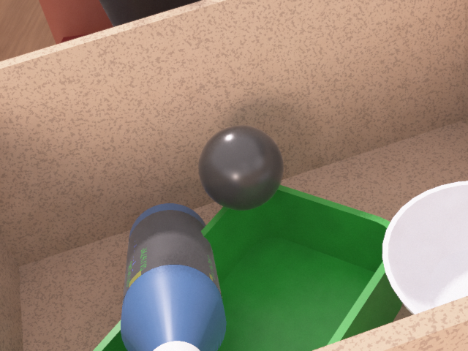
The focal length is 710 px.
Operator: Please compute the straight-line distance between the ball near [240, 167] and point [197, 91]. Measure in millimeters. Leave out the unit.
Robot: 89
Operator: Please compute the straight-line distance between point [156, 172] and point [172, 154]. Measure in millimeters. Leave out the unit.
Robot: 20
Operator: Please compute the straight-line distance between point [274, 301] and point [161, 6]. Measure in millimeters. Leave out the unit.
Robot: 289
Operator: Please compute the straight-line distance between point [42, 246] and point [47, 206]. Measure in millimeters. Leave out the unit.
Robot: 40
